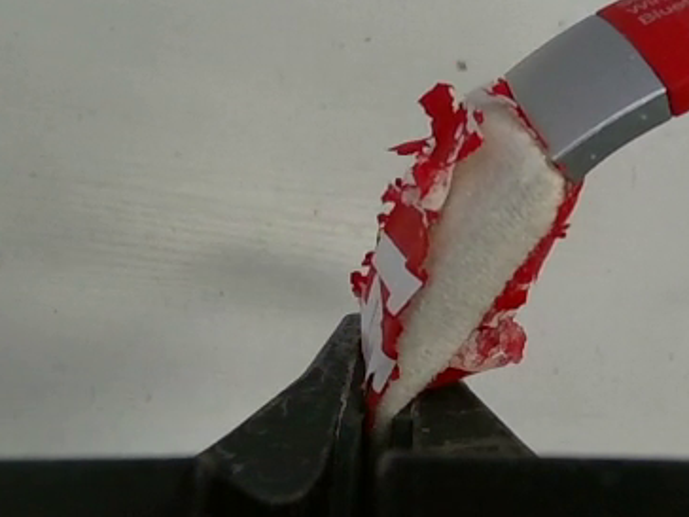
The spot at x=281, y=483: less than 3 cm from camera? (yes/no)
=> No.
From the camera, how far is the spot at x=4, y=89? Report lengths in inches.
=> Roughly 13.8 in.
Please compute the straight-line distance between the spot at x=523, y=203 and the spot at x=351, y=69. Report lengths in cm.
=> Roughly 32.6 cm.
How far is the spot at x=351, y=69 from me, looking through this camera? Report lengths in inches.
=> Roughly 15.5 in.
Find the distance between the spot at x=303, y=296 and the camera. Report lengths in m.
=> Roughly 0.382 m.
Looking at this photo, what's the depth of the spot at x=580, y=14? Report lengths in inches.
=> Roughly 17.1 in.
